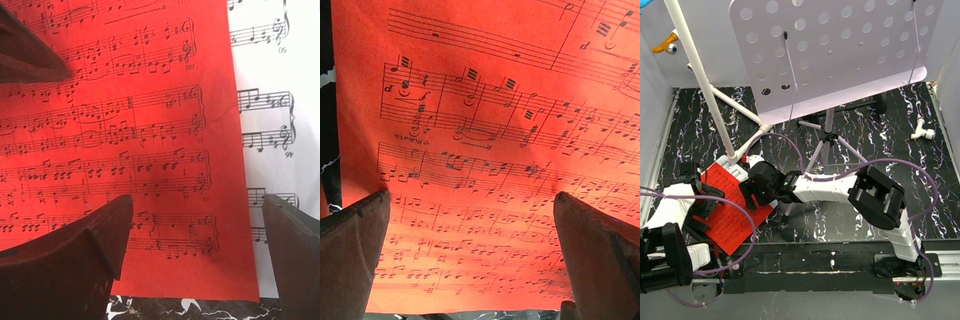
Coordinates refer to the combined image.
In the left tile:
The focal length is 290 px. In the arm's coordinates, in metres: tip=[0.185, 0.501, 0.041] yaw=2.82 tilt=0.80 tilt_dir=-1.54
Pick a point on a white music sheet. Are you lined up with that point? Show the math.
White music sheet: pixel (281, 120)
Where the gripper would land if it went straight down: (197, 189)
Gap right in the picture ≈ 0.046 m
Gap up in the picture ≈ 0.039 m
Picture right, in the arm's axes = (cos(yaw), sin(yaw)) = (cos(2.82), sin(2.82)) = (-0.949, 0.316)
Picture up, in the arm's axes = (-sin(yaw), cos(yaw)) = (-0.316, -0.949)
Move = gap right × picture right + gap up × picture up = 0.046 × (-0.949, 0.316) + 0.039 × (-0.316, -0.949) = (-0.056, -0.022) m
Target = tip + move = (0.185, 0.501) + (-0.056, -0.022) = (0.129, 0.479) m
Distance to move = √((-0.056)² + (-0.022)²) = 0.060 m
Lined up (within 0.02 m)? 0.060 ≥ 0.02, so no
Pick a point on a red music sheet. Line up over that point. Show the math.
Red music sheet: pixel (118, 133)
Where the gripper would land if it went straight down: (197, 189)
Gap right in the picture ≈ -0.049 m
Gap up in the picture ≈ 0.031 m
Picture right, in the arm's axes = (cos(yaw), sin(yaw)) = (cos(2.82), sin(2.82)) = (-0.949, 0.316)
Picture up, in the arm's axes = (-sin(yaw), cos(yaw)) = (-0.316, -0.949)
Move = gap right × picture right + gap up × picture up = -0.049 × (-0.949, 0.316) + 0.031 × (-0.316, -0.949) = (0.037, -0.045) m
Target = tip + move = (0.185, 0.501) + (0.037, -0.045) = (0.222, 0.456) m
Distance to move = √(0.037² + (-0.045)²) = 0.058 m
Lined up before moving (within 0.02 m)? 0.058 ≥ 0.02, so no
